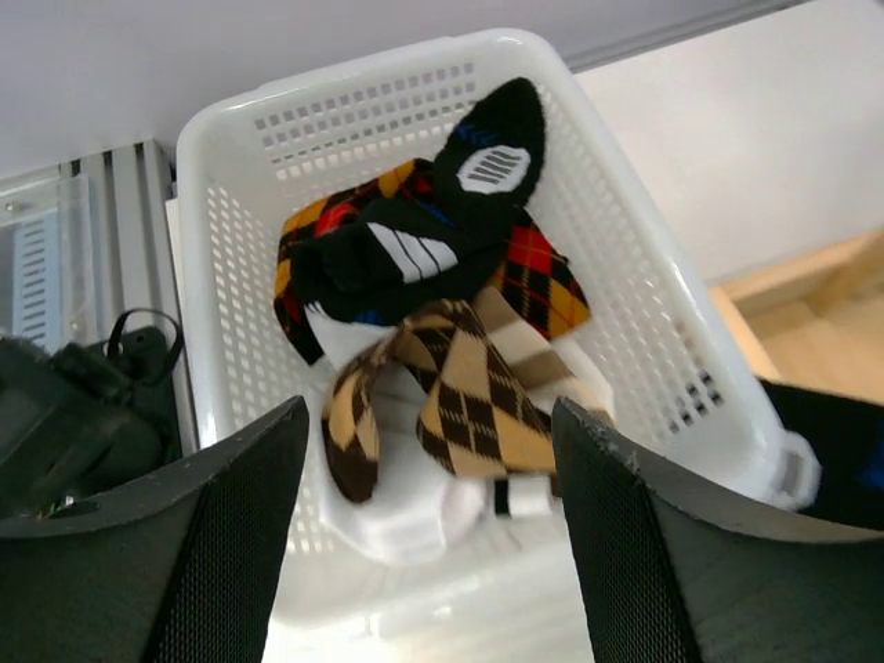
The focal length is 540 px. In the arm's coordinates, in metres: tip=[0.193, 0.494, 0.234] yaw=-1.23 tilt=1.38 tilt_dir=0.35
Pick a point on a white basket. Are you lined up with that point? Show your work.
White basket: at (274, 148)
Going straight down, the gripper lands at: (449, 528)
Gap right in the picture ≈ -0.124 m
Gap up in the picture ≈ 0.260 m
Picture right, in the arm's axes = (cos(yaw), sin(yaw)) = (cos(-1.23), sin(-1.23)) = (0.334, -0.942)
Picture up, in the arm's axes = (-sin(yaw), cos(yaw)) = (0.942, 0.334)
Move = gap right * picture right + gap up * picture up = -0.124 * (0.334, -0.942) + 0.260 * (0.942, 0.334) = (0.204, 0.204) m
New position = tip + move = (0.193, 0.494) + (0.204, 0.204) = (0.397, 0.698) m
Length of the move = sqrt(0.204^2 + 0.204^2) = 0.288 m
Lined up (within 0.02 m)? 0.288 >= 0.02, so no
